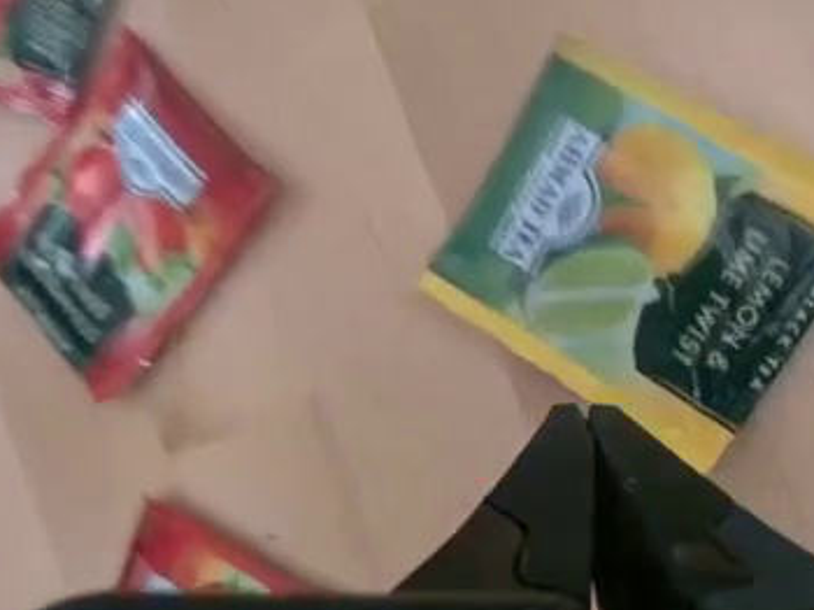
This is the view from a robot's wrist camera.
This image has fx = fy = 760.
- How much is the width of the green-and-yellow tea sachet?
A) 7 cm B) 4 cm C) 2 cm D) 1 cm
- A)
- Camera-to-green-and-yellow tea sachet range?
A) 16 cm B) 11 cm
- A)
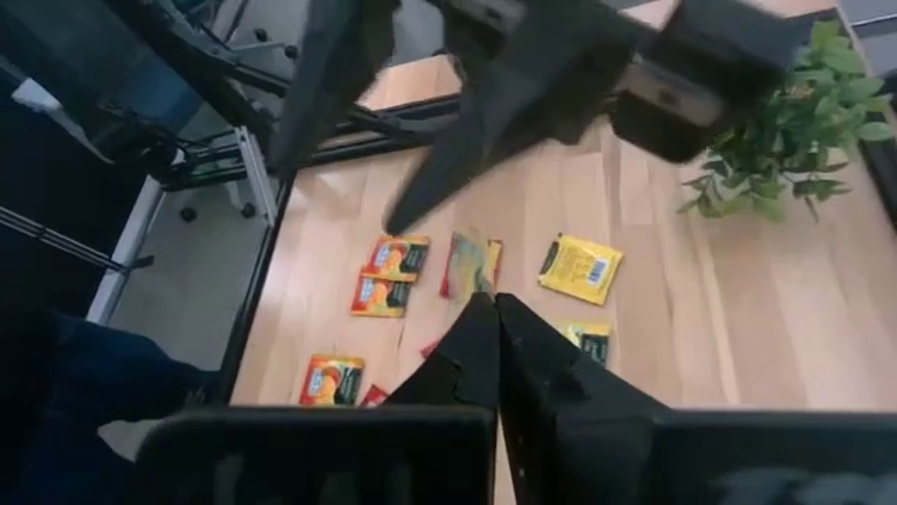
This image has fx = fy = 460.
- How much is the width of the yellow sachet at (x=580, y=265)?
A) 13 cm B) 7 cm
- B)
- Camera-to-yellow sachet at (x=580, y=265) range?
A) 49 cm B) 26 cm
- A)
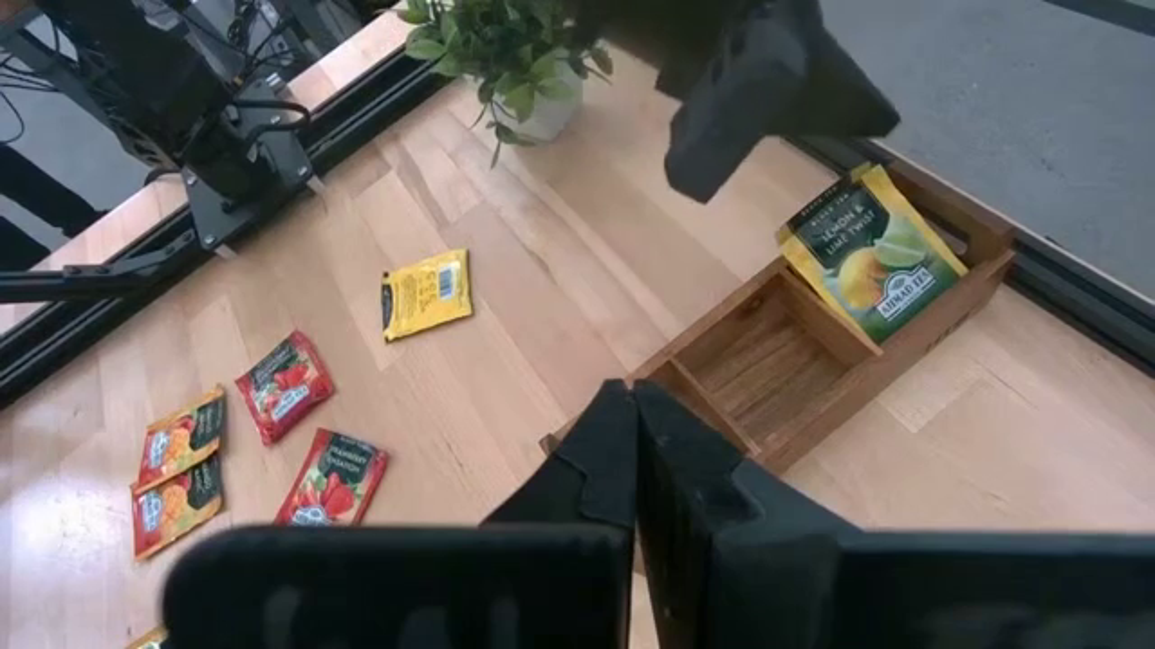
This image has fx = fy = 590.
- How much is the width of the yellow tea sachet at (x=863, y=249)?
A) 7 cm B) 13 cm
- A)
- Camera-to-wooden box range?
A) 34 cm B) 65 cm
- A)
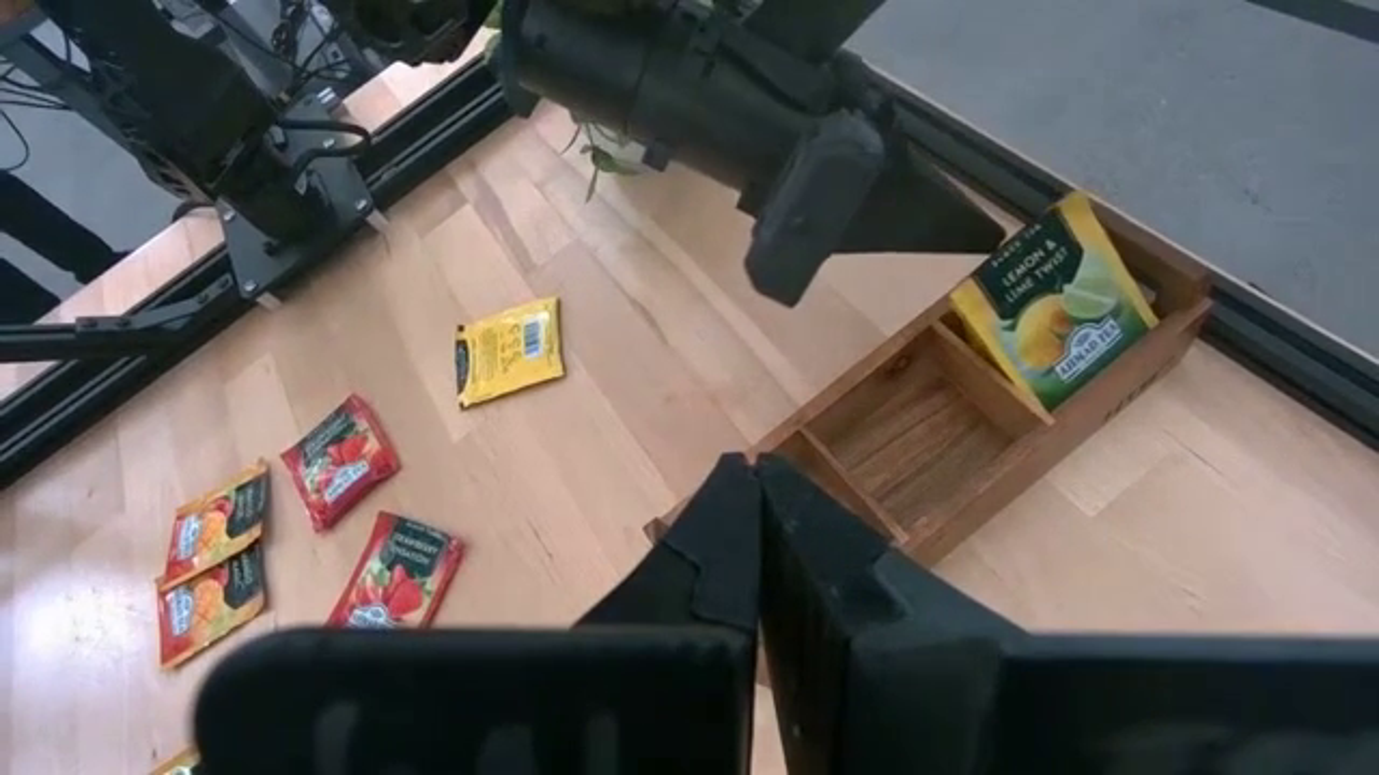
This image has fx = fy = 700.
- How much is the width of the dark label at (x=1026, y=270)?
A) 3 cm B) 1 cm
- A)
- Camera-to-dark label at (x=1026, y=270) range?
A) 30 cm B) 10 cm C) 17 cm
- A)
